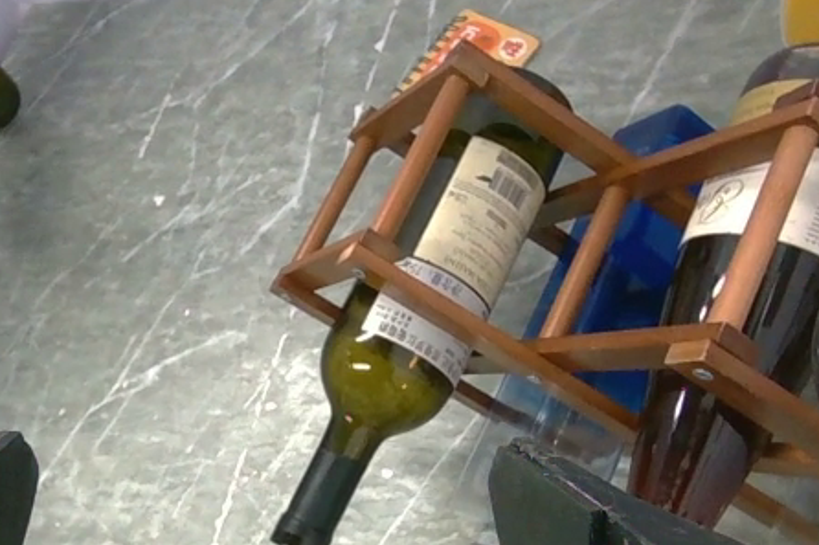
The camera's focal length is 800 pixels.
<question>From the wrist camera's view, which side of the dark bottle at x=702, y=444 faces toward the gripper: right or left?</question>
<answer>left</answer>
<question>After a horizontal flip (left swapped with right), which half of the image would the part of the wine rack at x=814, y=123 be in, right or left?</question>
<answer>left</answer>
